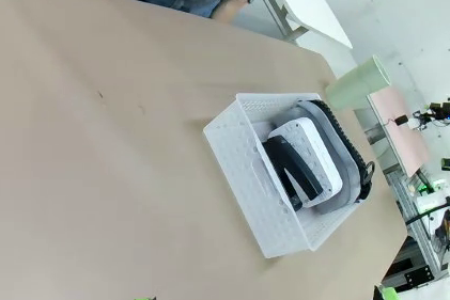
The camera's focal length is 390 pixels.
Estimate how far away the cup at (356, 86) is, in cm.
96.3
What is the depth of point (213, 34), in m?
0.646
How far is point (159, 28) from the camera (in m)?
0.534
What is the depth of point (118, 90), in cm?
42.1
